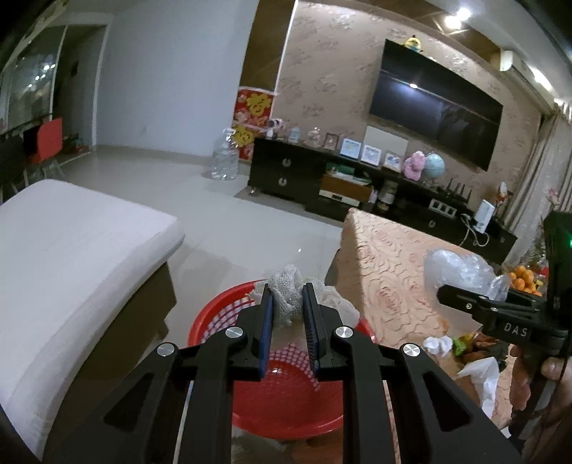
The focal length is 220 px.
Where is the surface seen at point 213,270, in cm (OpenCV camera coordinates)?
(-31.5, 14.3, 91.6)

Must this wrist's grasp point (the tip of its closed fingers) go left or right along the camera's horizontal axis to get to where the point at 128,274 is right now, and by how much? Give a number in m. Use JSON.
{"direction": "left", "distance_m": 0.267}

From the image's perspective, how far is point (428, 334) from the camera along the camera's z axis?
324mm

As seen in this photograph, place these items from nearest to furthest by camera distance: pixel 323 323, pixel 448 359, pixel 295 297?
pixel 323 323 → pixel 295 297 → pixel 448 359

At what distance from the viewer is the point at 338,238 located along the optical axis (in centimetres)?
134.6

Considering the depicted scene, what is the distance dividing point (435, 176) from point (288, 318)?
66.25 inches

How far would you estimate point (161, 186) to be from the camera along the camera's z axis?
1.51 metres

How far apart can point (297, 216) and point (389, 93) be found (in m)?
1.17

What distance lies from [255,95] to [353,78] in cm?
81.8

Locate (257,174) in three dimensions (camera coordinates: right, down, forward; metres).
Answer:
(-0.197, -0.437, 1.484)

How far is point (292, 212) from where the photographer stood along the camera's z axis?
149.6 centimetres

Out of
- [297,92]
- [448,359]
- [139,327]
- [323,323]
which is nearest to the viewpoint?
[323,323]

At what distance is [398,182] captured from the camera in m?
1.31

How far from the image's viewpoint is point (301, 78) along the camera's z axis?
4.744 ft

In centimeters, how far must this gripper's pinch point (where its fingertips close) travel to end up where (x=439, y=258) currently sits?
15.6

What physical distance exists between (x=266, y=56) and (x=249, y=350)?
2014 mm

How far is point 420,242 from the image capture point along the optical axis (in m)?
0.64

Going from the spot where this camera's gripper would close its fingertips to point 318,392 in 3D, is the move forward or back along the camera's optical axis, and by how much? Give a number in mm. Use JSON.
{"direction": "forward", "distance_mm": 162}

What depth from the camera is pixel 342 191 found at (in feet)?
4.83

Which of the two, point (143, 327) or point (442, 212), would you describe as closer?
point (143, 327)

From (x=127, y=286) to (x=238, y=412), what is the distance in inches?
10.68

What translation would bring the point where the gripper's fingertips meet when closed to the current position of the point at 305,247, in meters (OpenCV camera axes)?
(0.106, 0.019, 1.067)

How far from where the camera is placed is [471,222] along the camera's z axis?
1253 millimetres

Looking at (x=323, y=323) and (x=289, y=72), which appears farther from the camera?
(x=289, y=72)

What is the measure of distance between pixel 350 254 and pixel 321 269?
0.52 m

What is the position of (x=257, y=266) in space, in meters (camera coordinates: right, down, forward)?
(-0.130, 0.131, 1.001)

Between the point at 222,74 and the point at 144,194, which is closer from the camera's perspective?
the point at 144,194
